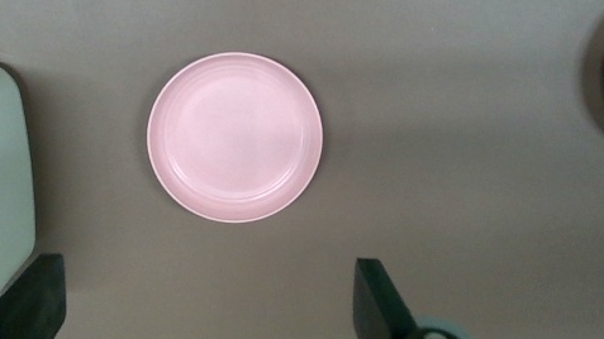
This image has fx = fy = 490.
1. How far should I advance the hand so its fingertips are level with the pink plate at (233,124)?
Estimated 0.406m.
